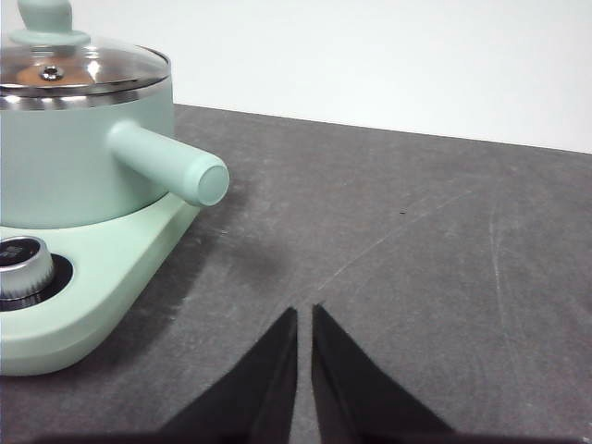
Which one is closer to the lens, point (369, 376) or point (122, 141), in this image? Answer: Point (369, 376).
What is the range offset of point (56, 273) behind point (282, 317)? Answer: 126mm.
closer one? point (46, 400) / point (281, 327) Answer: Point (281, 327).
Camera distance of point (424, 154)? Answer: 616mm.
